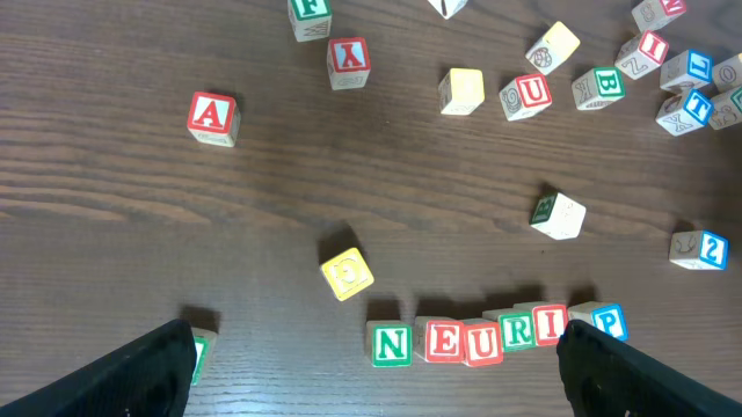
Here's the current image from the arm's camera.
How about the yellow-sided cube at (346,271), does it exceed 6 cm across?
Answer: No.
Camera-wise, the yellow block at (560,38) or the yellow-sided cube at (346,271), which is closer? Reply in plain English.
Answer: The yellow-sided cube, I think.
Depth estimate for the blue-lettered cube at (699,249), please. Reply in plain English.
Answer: Approximately 34.3 cm.
